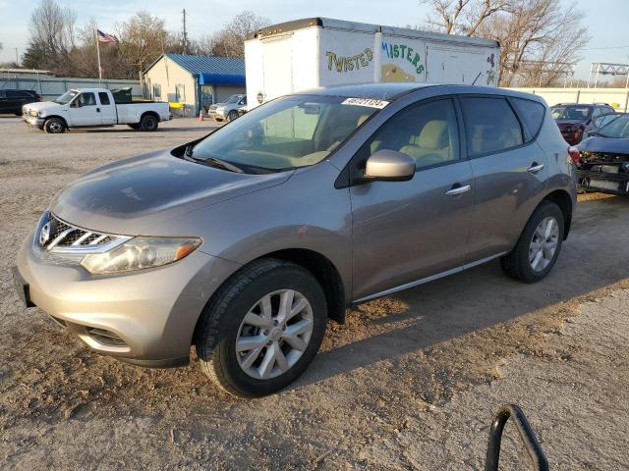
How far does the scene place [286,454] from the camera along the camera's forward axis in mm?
2486

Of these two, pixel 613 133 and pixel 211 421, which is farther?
pixel 613 133

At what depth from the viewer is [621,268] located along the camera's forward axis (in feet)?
17.2

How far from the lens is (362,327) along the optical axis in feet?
12.5

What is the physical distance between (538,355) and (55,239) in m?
3.04

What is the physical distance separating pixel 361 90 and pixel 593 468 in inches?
109

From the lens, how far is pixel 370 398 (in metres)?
2.93

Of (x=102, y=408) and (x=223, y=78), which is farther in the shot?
(x=223, y=78)

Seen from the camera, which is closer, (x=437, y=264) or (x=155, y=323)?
(x=155, y=323)

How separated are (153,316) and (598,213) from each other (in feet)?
24.0

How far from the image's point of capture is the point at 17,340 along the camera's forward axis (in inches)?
136

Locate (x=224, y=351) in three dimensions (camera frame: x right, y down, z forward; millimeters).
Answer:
(-460, 596, 2674)

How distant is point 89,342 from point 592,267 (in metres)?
4.73

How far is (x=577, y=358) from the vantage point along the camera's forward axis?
3.43m

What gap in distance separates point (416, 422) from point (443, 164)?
180 centimetres

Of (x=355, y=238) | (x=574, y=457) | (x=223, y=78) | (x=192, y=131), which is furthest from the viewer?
(x=223, y=78)

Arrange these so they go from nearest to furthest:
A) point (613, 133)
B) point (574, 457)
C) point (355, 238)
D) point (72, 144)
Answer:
point (574, 457), point (355, 238), point (613, 133), point (72, 144)

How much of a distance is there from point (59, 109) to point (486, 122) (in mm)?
20609

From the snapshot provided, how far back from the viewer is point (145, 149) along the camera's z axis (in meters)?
15.3

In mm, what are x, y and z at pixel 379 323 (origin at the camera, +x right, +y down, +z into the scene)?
(485, 653, 3875)

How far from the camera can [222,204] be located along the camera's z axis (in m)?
2.70

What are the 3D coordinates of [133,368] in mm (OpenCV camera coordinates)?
(-1112, 817, 3203)

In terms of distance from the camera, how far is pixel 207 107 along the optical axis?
135 ft
